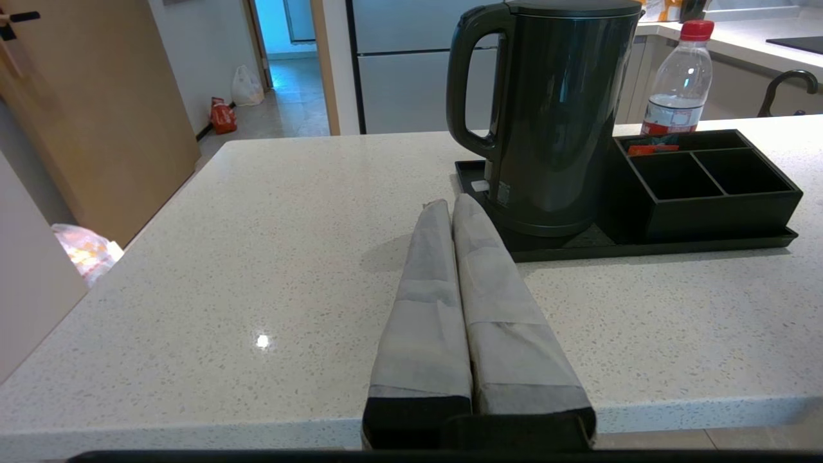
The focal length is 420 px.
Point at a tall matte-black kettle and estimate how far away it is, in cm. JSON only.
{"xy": [564, 45], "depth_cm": 39.1}
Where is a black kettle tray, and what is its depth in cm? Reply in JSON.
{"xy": [593, 245], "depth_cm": 47.5}
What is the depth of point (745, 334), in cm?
37.7
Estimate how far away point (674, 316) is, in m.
0.40
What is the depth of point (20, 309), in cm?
142.4
